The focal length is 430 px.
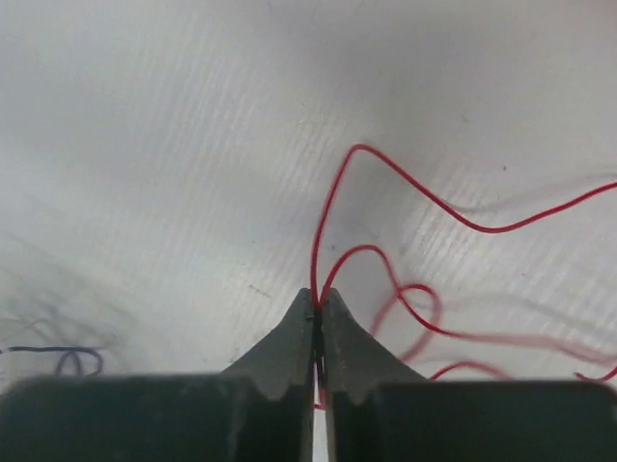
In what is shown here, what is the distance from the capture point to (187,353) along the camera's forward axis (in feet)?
0.63

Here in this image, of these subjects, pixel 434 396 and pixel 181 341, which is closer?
pixel 434 396

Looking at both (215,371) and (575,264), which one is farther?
(215,371)

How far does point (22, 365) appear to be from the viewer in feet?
0.67

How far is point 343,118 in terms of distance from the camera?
161 millimetres

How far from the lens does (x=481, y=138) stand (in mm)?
156

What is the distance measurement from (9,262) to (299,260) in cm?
13.1

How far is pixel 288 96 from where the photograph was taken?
0.533 ft

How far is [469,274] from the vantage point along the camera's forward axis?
167 mm

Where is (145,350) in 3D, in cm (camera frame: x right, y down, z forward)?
(-7.4, 5.5, 19.4)

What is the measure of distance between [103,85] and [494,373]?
197mm

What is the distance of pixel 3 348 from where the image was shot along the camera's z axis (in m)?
0.20

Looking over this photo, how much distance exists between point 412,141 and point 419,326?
0.07 meters

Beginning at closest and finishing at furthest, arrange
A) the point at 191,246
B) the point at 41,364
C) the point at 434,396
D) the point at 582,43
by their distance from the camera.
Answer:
1. the point at 434,396
2. the point at 582,43
3. the point at 191,246
4. the point at 41,364

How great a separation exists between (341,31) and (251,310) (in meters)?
0.12

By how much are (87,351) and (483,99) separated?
0.20 m

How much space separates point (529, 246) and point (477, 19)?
85 millimetres

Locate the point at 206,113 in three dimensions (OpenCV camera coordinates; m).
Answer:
(-0.039, -0.045, 0.168)

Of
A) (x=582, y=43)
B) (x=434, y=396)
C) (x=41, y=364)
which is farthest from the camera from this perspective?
(x=41, y=364)

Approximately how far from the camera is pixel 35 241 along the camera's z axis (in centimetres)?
18.9

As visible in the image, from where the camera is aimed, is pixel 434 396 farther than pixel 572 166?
No

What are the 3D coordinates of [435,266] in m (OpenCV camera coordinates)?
(0.051, 0.014, 0.168)

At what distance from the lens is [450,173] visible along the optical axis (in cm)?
16.0
